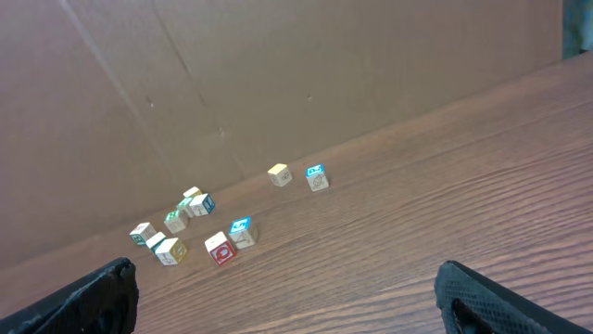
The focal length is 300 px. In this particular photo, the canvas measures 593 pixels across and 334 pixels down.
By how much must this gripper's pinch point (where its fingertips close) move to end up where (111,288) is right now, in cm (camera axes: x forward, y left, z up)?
(-1.3, 5.0, 0.1)

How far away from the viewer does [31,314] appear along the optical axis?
61mm

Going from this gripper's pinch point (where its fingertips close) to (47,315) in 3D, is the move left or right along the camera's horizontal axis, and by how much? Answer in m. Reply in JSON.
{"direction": "left", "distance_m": 0.051}

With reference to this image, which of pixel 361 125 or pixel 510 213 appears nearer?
pixel 510 213

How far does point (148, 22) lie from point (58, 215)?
52.8 centimetres

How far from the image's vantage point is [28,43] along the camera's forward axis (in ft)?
1.772

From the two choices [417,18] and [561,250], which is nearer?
[561,250]

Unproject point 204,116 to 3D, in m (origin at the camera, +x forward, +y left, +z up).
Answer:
(0.597, 0.178, 0.098)

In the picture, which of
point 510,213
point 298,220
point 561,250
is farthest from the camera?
point 298,220

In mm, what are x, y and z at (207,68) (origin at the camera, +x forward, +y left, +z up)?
(555, 161, 180)

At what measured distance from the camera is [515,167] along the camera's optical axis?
35.6 centimetres

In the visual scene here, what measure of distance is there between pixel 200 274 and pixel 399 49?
1.633 ft

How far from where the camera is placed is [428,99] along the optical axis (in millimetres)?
578

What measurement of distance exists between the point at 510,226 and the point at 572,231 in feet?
0.142

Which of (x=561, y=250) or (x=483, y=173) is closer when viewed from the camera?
(x=561, y=250)

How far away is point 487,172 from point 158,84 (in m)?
0.560

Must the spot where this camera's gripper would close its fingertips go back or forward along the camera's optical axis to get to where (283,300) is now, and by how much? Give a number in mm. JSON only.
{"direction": "forward", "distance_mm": 231}

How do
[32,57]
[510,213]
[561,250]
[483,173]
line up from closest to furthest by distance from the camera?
[561,250] → [510,213] → [483,173] → [32,57]

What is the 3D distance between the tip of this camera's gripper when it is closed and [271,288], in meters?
0.276

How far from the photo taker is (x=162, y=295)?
0.417 metres

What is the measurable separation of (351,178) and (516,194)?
0.219 m

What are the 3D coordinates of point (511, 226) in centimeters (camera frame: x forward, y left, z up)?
(28.9, -21.2, -6.0)

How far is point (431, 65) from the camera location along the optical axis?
1.804ft

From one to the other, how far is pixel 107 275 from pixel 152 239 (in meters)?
0.477

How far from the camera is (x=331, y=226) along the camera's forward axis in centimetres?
40.1

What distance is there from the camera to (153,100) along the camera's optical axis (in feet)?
1.917

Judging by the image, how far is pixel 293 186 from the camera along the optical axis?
54.1 centimetres
